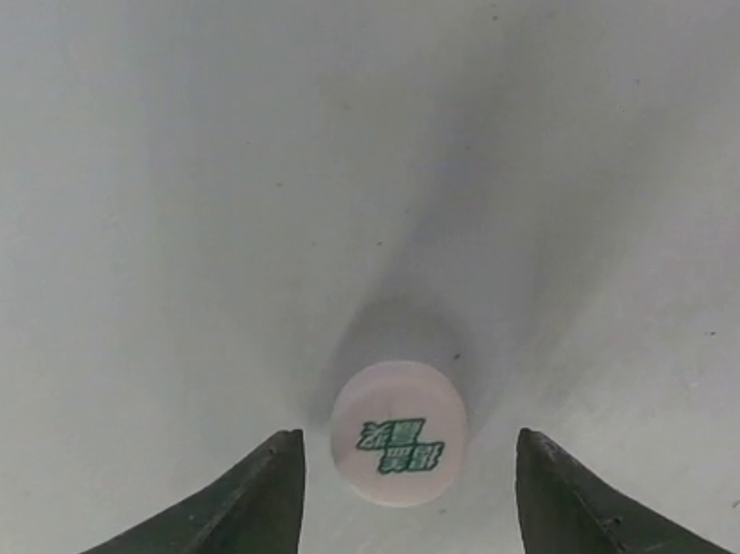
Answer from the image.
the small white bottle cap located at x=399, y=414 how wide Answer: 0.028 m
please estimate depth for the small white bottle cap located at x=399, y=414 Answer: 0.149 m
